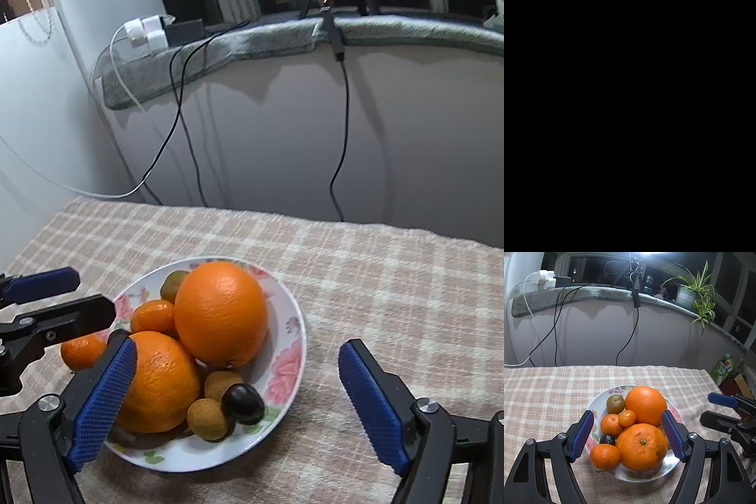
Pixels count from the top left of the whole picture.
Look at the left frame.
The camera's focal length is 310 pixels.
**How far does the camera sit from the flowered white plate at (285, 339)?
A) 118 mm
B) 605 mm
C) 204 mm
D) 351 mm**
C

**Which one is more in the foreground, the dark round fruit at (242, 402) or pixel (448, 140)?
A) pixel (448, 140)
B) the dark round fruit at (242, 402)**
B

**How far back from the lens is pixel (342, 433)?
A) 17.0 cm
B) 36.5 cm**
A

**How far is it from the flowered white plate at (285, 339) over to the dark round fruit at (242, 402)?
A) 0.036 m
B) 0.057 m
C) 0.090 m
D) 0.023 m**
B

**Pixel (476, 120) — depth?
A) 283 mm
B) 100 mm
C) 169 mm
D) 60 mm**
A

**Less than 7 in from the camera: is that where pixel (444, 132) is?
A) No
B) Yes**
A

